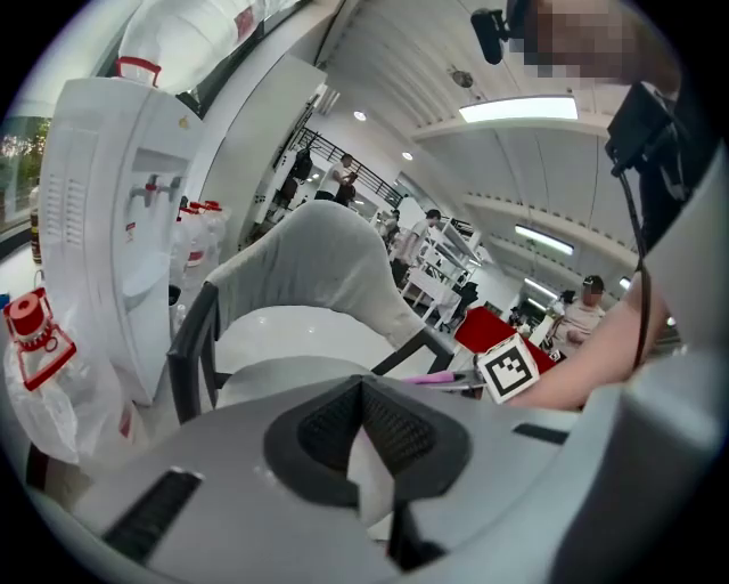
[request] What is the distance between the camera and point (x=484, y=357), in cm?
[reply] 20cm from the camera.
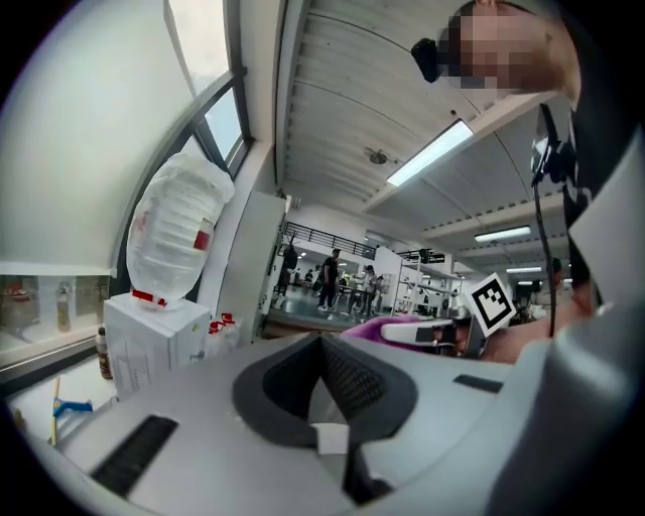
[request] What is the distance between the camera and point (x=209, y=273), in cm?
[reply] 139cm from the camera.
